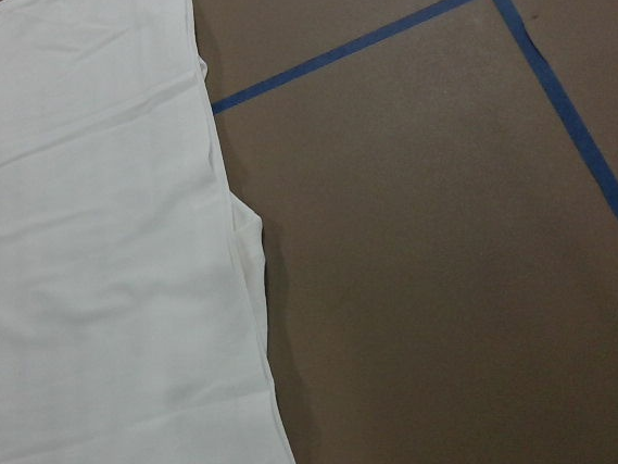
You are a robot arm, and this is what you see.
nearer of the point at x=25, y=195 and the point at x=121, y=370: the point at x=121, y=370
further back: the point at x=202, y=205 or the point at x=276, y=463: the point at x=202, y=205
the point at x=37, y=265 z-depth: 0.367 m
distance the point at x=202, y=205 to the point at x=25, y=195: 0.161 m
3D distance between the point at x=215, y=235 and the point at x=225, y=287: 0.036 m
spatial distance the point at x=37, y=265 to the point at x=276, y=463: 0.227 m
